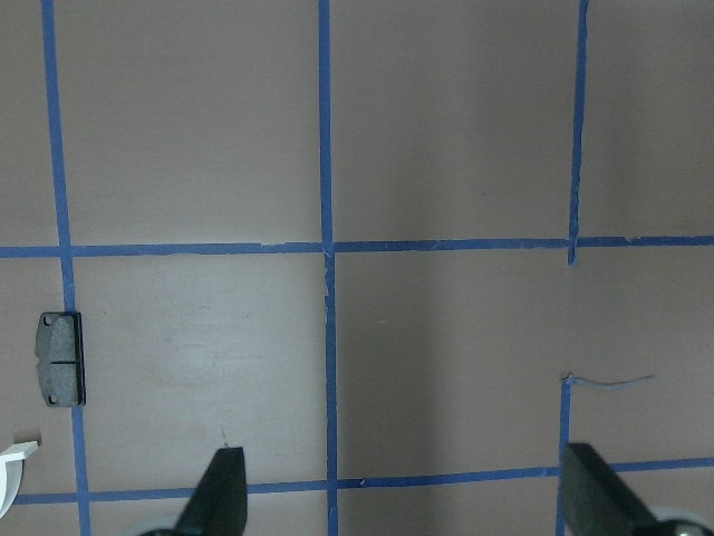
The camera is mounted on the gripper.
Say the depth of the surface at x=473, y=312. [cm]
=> approximately 51.2 cm
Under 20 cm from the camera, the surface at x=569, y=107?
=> no
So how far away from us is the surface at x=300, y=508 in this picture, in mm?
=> approximately 520 mm
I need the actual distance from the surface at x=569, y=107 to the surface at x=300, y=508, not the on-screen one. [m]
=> approximately 0.474 m
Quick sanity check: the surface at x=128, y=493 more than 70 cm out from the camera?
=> no
